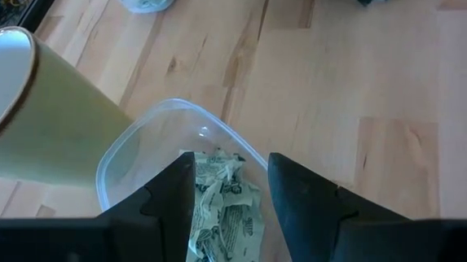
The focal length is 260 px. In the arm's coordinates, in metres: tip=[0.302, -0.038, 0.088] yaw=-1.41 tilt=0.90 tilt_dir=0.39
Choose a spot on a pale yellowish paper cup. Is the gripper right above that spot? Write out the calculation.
Pale yellowish paper cup: pixel (35, 124)
Where the gripper would land: (257, 202)
Error right in the picture ≈ -0.110 m
Error up in the picture ≈ 0.032 m
Picture right, in the arm's axes = (cos(yaw), sin(yaw)) = (cos(-1.41), sin(-1.41)) = (0.160, -0.987)
Picture up, in the arm's axes = (-sin(yaw), cos(yaw)) = (0.987, 0.160)
Move = error right × picture right + error up × picture up = -0.110 × (0.160, -0.987) + 0.032 × (0.987, 0.160) = (0.014, 0.114) m
Goal = tip + move = (0.302, -0.038) + (0.014, 0.114) = (0.316, 0.076) m
Length of the move = √(0.014² + 0.114²) = 0.115 m
Lined up (within 0.02 m)? 0.115 ≥ 0.02, so no
